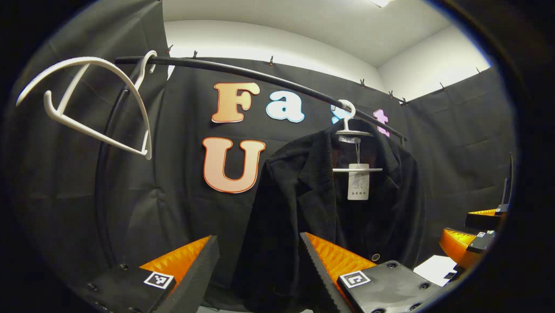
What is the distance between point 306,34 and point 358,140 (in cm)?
188.4

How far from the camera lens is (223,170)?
35.48 inches

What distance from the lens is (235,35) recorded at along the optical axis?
1167 millimetres

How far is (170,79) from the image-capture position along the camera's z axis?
2.879ft

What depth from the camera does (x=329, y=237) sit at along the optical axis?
0.306 meters

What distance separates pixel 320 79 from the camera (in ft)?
3.583

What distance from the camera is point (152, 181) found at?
2.380 ft

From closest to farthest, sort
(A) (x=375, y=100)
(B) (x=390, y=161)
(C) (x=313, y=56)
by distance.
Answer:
(B) (x=390, y=161) < (A) (x=375, y=100) < (C) (x=313, y=56)

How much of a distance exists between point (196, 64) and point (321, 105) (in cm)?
91.8

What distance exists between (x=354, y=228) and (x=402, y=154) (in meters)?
0.229

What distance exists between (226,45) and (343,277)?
158.1 cm

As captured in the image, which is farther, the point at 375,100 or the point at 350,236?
the point at 375,100

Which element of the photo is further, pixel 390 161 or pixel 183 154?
pixel 183 154

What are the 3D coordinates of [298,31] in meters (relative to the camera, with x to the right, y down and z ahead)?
(0.284, -1.584, 1.433)

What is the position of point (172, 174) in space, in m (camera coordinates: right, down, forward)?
(-0.588, 0.116, 0.828)

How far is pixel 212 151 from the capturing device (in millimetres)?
897

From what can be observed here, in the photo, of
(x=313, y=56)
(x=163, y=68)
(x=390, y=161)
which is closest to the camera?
(x=390, y=161)

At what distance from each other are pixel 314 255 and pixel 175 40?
1778mm

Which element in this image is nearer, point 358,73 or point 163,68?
point 163,68

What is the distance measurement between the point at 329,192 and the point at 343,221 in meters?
0.100

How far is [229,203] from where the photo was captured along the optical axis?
34.79 inches

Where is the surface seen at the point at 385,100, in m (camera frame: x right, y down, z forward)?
(0.900, -0.512, 1.145)

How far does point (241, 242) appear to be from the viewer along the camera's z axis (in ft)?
2.791
